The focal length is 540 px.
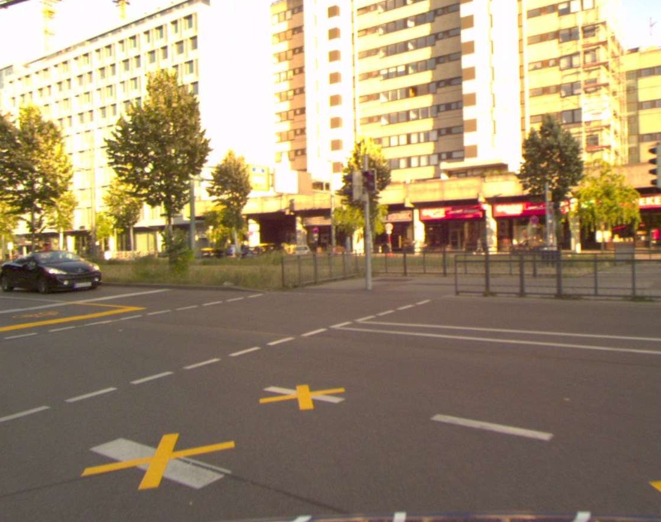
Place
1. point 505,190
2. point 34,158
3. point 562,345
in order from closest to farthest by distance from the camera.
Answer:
point 562,345
point 34,158
point 505,190

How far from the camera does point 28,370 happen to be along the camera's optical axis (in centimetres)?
825

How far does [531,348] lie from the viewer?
716cm

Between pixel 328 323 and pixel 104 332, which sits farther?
pixel 104 332

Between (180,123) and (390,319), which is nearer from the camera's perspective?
(390,319)

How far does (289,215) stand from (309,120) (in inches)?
498

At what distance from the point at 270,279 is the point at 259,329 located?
669cm

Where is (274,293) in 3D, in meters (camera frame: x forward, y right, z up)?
(15.30, -1.41, -0.87)

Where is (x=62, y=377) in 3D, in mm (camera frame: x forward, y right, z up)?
(7714, -3417, -1507)

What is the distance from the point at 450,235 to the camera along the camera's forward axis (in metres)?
55.0

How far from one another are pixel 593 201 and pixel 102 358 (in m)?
39.9

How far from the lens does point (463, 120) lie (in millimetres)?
58707

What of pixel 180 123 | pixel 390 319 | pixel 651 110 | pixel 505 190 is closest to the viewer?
pixel 390 319

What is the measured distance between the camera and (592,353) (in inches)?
262

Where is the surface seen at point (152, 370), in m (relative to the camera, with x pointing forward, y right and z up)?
(7.64, -2.28, -1.43)

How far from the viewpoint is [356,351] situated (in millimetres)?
7651

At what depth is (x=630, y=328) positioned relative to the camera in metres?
8.01

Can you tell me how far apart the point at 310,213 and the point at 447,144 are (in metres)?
17.3

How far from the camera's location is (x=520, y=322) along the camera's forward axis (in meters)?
9.07

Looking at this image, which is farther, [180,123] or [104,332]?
[180,123]

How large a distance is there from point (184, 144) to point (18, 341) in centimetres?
1029

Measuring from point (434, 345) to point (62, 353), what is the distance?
6.13 m

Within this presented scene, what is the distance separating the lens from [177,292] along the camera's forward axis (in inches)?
691
